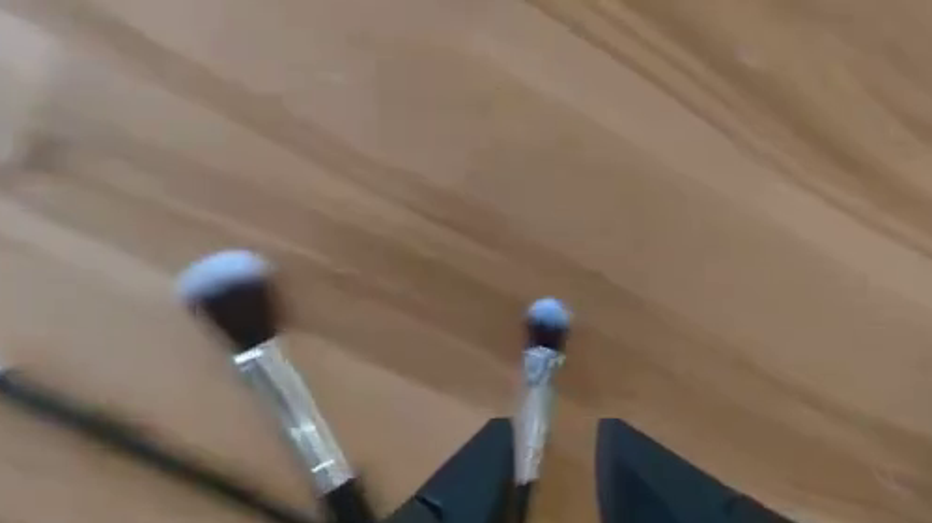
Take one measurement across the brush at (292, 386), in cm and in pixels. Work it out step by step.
Actual size ≈ 8.6 cm
Opposite edges: (208, 256), (369, 505)
Size in the image = √((369 − 208)² + (505 − 256)²) = 297 px
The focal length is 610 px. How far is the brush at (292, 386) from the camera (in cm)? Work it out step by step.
Depth = focal length × actual size ÷ size in the image = 610 × 8.6 ÷ 297 = 17.7 cm
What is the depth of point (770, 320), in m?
0.184
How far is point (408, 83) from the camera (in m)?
0.160
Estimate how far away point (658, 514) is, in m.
0.075
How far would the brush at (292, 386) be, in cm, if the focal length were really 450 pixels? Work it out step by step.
Depth = focal length × actual size ÷ size in the image = 450 × 8.6 ÷ 297 = 13.0 cm
